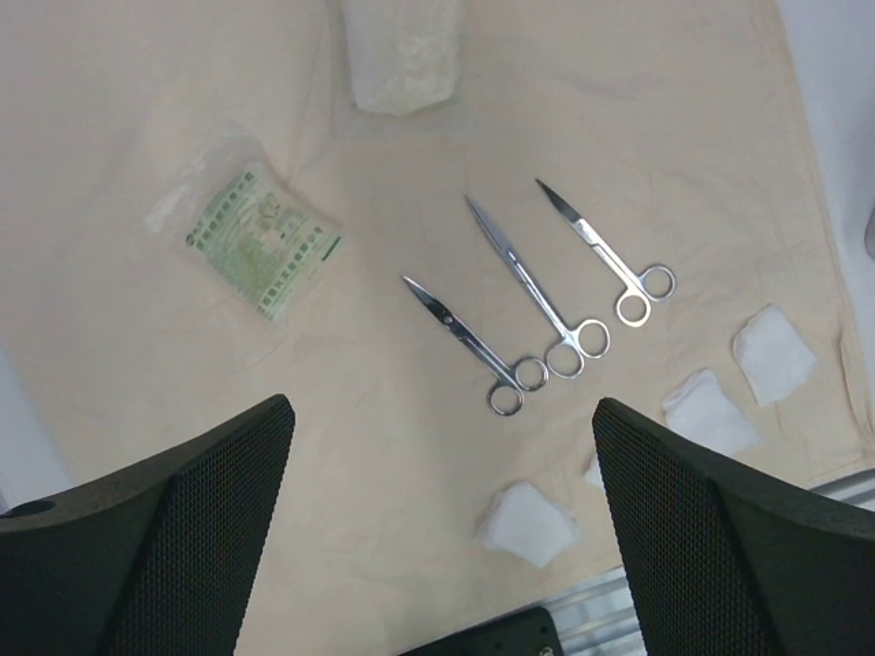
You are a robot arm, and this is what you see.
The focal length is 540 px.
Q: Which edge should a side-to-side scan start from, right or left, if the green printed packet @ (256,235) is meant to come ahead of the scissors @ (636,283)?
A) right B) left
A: B
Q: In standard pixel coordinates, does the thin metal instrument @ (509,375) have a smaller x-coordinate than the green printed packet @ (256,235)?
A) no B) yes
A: A
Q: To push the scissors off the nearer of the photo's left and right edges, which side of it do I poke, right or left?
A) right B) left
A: B
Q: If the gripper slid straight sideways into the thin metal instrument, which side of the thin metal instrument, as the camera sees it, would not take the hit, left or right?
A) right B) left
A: A
